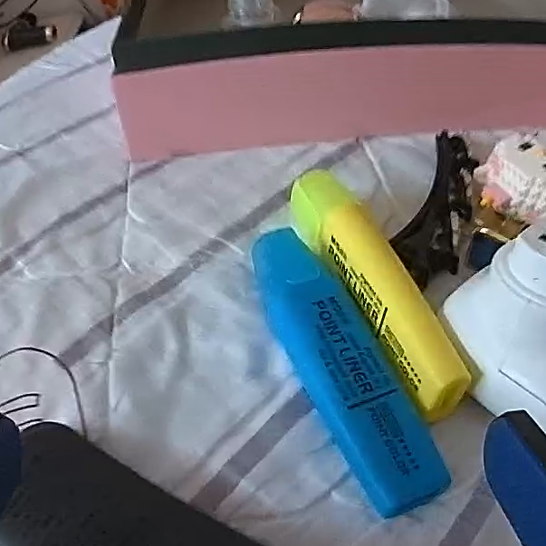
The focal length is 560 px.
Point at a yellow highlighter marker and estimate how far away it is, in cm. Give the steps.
Pixel: (378, 292)
Edges: (358, 306), (409, 271)
Span in the image = √((409 - 358)² + (306 - 271)²) = 62 px
Actual span ≈ 1.8 cm
Distance from the camera = focal length · actual span / span in the image = 560 · 1.8 / 62 = 16.3 cm
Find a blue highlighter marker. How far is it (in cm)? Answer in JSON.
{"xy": [347, 374], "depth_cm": 14.6}
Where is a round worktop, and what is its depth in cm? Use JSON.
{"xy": [45, 274], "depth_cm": 20.1}
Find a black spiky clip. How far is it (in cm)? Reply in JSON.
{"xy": [442, 211], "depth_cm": 19.8}
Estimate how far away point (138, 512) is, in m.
0.12
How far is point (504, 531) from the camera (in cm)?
11.9
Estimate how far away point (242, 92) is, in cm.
23.5
